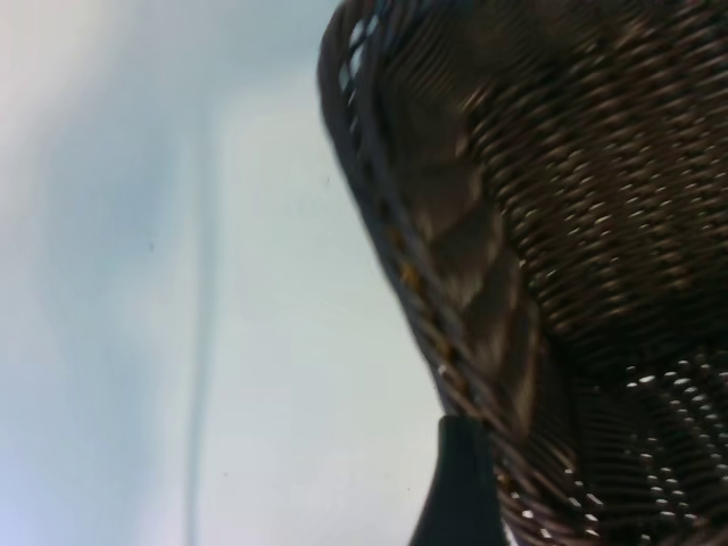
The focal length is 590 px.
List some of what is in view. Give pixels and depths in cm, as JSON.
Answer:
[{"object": "basket", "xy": [546, 228], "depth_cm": 29.4}]

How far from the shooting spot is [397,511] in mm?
311

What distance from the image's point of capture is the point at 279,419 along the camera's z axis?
30.4 cm

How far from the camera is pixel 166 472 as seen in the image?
320 millimetres

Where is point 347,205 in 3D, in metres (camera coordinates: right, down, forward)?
(-0.011, -0.025, 0.283)

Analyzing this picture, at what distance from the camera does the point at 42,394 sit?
0.316 metres

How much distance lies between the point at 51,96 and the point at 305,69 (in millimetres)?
123

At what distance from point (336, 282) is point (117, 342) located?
120mm

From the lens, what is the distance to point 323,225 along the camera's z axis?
28.2 centimetres

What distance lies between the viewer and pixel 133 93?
0.279 meters

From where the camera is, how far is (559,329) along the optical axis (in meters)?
0.300

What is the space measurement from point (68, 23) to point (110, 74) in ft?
0.096

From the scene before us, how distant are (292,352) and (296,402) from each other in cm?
2.7

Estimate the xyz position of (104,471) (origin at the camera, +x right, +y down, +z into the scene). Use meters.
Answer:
(-0.146, 0.117, 0.324)

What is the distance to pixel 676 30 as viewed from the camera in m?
0.271
